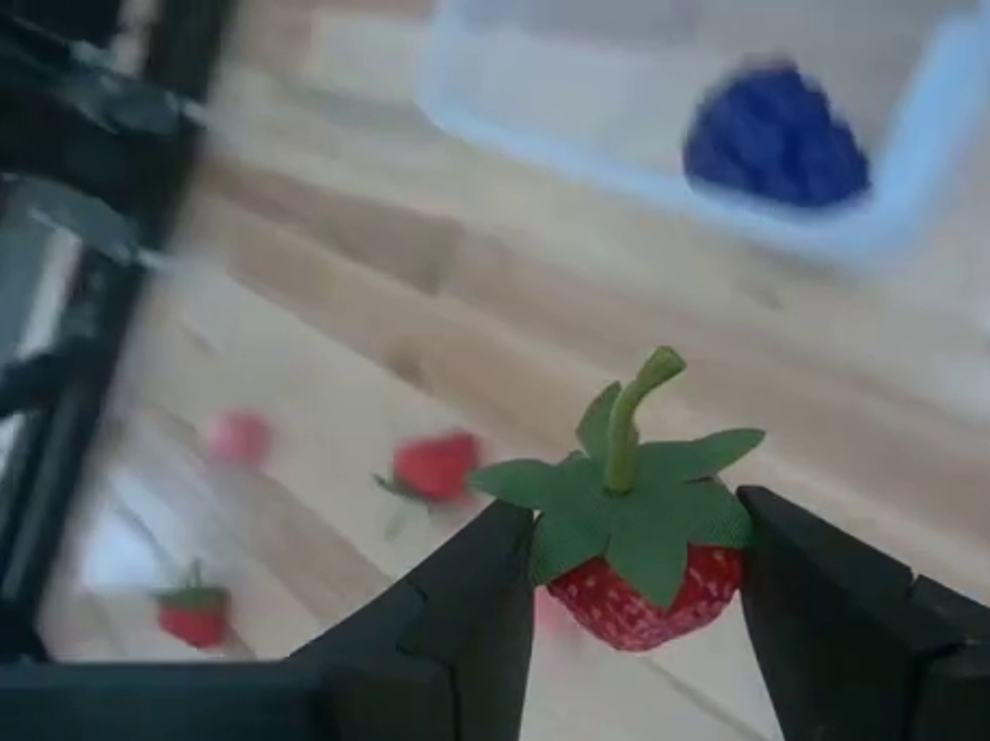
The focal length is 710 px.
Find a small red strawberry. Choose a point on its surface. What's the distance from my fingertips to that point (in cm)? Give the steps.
Where the fingertips would meet: pixel (636, 512), depth ≈ 10.9 cm
Small red strawberry: pixel (193, 605), depth ≈ 38.7 cm
Ahead = object depth − fingertip depth = 38.7 − 10.9 = 27.8 cm
Right of the fingertips ≈ -21.8 cm
Down from the fingertips ≈ 10.0 cm
Straight-line distance = √(ahead² + right² + down²) = √(27.8² + (-21.8)² + 10.0²) = 36.7 cm
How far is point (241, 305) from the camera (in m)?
0.436
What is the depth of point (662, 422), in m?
0.268
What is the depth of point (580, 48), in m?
0.313
